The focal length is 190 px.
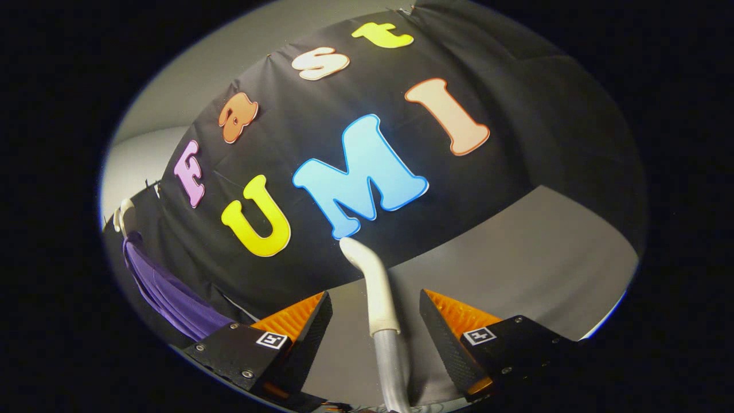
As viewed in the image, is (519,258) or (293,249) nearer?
(519,258)

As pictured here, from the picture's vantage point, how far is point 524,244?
199 mm

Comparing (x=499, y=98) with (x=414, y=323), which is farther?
(x=499, y=98)

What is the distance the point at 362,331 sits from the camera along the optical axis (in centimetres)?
23.9

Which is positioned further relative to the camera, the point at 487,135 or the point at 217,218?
the point at 217,218

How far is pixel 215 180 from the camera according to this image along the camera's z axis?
0.61m

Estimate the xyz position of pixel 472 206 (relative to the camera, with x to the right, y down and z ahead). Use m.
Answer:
(0.317, -0.026, 0.539)

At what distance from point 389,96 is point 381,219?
447mm

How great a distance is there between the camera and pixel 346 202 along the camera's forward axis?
1.937 feet

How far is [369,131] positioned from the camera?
1.666 ft

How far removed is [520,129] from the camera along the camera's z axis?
0.40 metres

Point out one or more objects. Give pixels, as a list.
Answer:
- white hanger (123, 215)
- purple garment (166, 292)
- pale wall (137, 160)
- black cloth wall (516, 115)

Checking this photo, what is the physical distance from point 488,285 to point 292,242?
2.127 feet

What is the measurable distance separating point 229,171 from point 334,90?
0.55 metres

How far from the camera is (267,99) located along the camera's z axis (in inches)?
19.67

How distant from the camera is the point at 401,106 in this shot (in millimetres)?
472

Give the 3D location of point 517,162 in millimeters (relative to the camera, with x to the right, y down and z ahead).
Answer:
(482, -198, 467)

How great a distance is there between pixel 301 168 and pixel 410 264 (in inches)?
18.99
